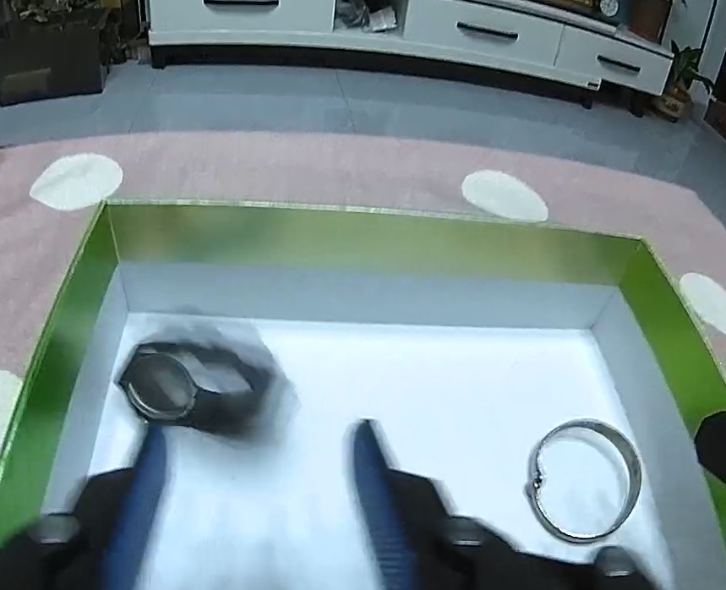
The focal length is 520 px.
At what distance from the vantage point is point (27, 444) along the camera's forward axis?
131mm

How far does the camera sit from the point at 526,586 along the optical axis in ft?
0.222

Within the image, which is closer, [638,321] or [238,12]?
[638,321]

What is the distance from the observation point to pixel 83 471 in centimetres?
18.0

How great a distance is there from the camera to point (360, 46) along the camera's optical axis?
5.287 ft

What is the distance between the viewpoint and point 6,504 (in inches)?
4.46

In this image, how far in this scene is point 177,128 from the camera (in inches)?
50.01

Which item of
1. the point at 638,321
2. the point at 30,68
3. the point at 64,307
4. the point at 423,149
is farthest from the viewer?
the point at 30,68

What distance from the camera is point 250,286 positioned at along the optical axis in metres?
0.246

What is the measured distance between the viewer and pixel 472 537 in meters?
0.079

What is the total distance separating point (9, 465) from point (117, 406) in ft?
0.310

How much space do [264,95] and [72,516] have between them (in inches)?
61.54

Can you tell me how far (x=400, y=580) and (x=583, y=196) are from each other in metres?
0.416

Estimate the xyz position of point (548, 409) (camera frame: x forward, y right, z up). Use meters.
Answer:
(0.255, 0.098, -0.058)

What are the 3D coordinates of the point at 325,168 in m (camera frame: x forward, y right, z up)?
(0.381, -0.026, 0.094)

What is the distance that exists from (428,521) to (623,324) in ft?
0.755

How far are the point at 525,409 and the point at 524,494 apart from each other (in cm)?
4.8

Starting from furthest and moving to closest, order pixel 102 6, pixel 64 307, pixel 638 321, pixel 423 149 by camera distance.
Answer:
1. pixel 102 6
2. pixel 423 149
3. pixel 638 321
4. pixel 64 307

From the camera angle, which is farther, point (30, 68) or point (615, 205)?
point (30, 68)

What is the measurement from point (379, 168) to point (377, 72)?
1.506 meters

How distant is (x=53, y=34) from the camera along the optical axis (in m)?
1.203

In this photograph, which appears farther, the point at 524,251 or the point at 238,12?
the point at 238,12

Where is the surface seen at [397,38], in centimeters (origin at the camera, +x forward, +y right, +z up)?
(160.7, 14.9, 85.8)
